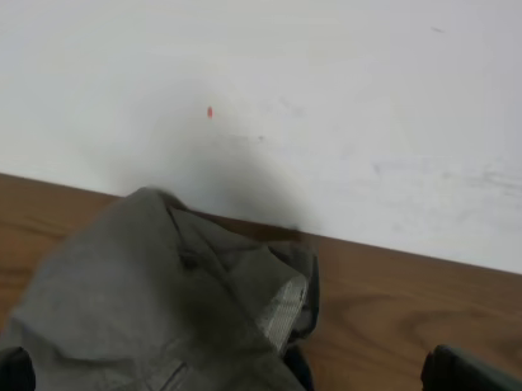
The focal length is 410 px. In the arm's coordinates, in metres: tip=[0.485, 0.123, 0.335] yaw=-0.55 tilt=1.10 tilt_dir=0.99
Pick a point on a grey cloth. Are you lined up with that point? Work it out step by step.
Grey cloth: at (158, 310)
Where the gripper would land if it went straight down: below the picture
Error right in the picture ~ -0.050 m
Error up in the picture ~ 0.135 m
Picture right, in the arm's axes = (cos(yaw), sin(yaw)) = (cos(-0.55), sin(-0.55)) = (0.853, -0.523)
Picture up, in the arm's axes = (-sin(yaw), cos(yaw)) = (0.523, 0.853)
Move = error right * picture right + error up * picture up = -0.050 * (0.853, -0.523) + 0.135 * (0.523, 0.853) = (0.028, 0.141) m
New position = tip + move = (0.485, 0.123) + (0.028, 0.141) = (0.513, 0.264) m
Length of the move = sqrt(0.028**2 + 0.141**2) = 0.144 m
Lined up (within 0.02 m)? 0.144 >= 0.02, so no
